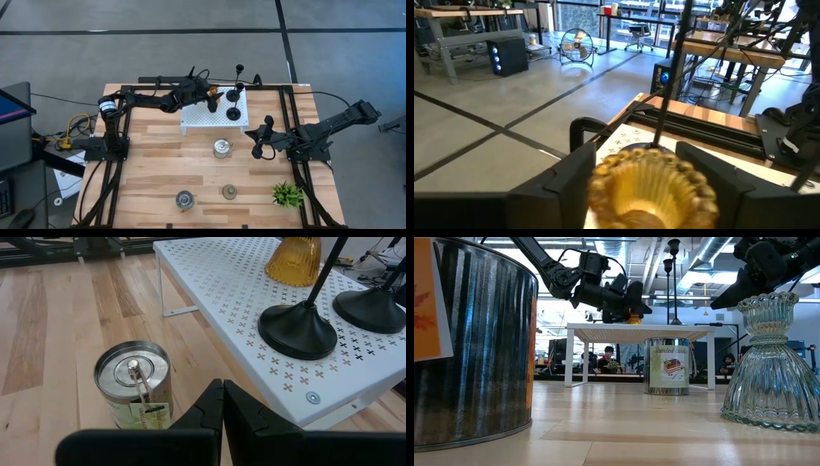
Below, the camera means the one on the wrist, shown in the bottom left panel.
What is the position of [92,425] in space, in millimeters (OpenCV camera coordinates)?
(-136, 88, 252)

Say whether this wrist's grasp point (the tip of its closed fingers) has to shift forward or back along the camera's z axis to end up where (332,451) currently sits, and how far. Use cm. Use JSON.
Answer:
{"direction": "back", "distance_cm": 7.3}

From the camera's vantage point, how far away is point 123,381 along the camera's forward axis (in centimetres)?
20.1

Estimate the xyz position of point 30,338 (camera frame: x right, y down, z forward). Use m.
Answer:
(-0.290, -0.025, 0.346)

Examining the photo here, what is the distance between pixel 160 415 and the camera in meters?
0.202

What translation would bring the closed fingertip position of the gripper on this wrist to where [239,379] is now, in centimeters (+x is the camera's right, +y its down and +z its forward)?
(4.5, 2.2, 20.9)

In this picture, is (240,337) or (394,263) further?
(394,263)

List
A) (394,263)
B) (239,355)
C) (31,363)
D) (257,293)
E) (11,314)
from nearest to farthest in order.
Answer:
1. (239,355)
2. (257,293)
3. (31,363)
4. (11,314)
5. (394,263)

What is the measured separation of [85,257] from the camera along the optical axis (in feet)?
1.779

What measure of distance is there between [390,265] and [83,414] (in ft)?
12.022

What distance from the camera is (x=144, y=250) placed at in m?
0.612

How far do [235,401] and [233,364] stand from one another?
0.867ft

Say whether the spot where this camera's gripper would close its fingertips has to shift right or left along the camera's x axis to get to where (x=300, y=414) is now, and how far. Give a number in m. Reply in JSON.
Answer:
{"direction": "right", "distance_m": 0.052}

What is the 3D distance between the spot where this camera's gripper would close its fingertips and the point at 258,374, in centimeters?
5.3

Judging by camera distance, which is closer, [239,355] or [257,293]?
[239,355]

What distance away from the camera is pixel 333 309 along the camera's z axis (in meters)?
0.224

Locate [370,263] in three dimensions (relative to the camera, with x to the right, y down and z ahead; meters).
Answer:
(2.278, -1.219, 2.806)

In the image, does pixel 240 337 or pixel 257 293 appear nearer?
pixel 240 337

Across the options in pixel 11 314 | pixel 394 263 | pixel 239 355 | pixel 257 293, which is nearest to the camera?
pixel 239 355

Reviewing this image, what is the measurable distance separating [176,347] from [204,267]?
0.142 meters

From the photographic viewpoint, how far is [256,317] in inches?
7.93

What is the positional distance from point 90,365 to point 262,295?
26.7 centimetres

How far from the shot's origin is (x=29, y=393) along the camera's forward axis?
10.84 inches

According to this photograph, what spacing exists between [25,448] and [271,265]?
1.166 feet

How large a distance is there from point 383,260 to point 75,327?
3.676m

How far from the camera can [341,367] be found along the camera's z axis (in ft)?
0.537

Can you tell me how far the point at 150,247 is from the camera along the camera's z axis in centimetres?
61.4
